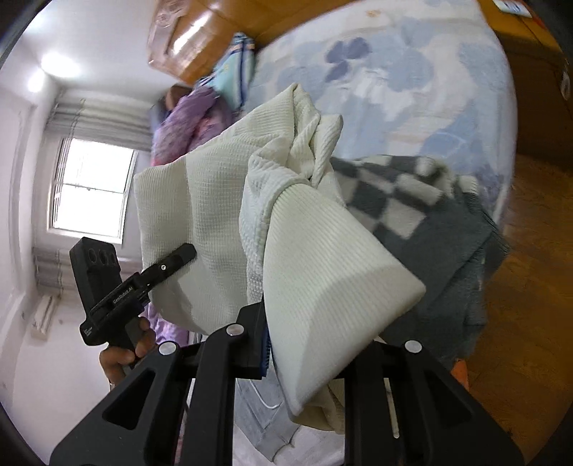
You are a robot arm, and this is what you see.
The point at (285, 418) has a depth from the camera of 39.8 centimeters.
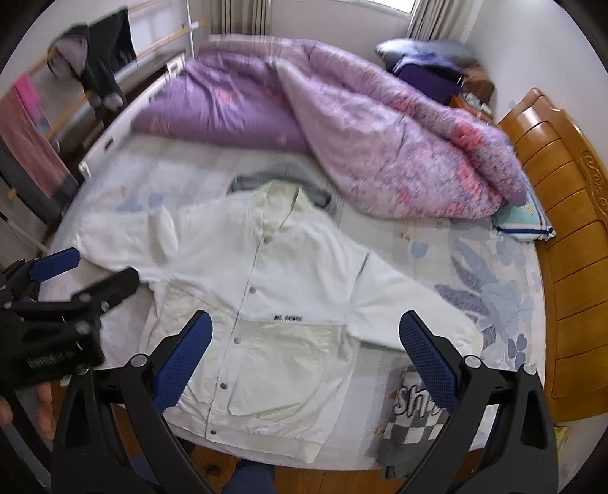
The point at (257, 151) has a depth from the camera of 71.0 centimeters.
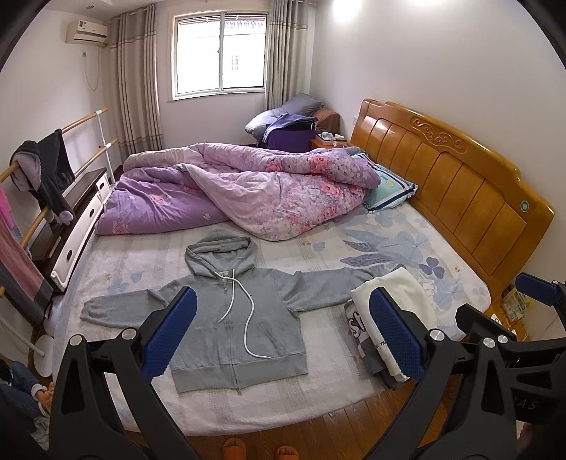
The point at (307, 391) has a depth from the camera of 49.2 centimeters.
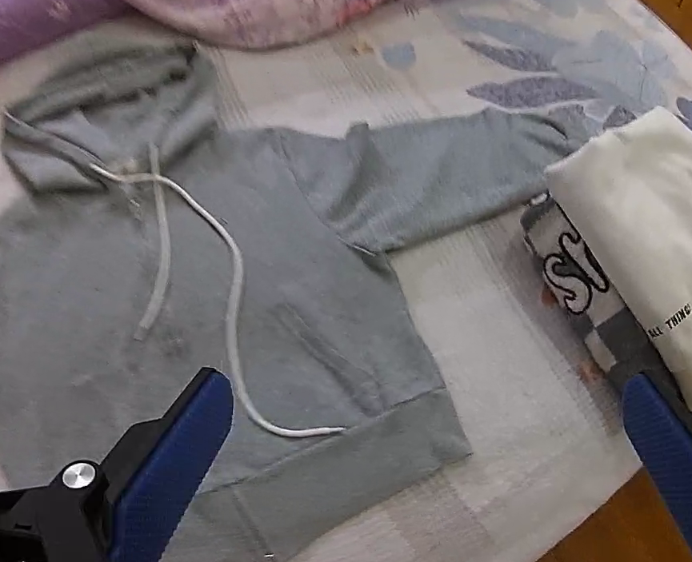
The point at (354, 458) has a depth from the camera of 41.8 centimeters.
